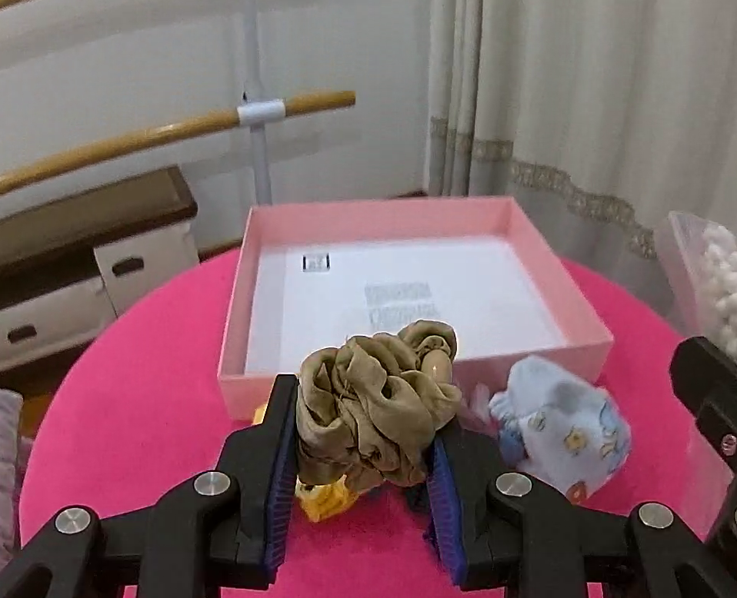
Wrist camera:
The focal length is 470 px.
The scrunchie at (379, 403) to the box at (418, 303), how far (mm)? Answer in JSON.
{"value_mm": 367}

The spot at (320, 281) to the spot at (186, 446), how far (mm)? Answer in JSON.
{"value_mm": 219}

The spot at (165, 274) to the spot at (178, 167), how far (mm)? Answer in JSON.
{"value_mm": 343}

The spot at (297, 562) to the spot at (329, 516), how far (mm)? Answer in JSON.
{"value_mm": 38}

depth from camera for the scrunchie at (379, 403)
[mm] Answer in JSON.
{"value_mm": 97}

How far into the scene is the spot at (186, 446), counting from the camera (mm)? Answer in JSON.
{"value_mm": 335}

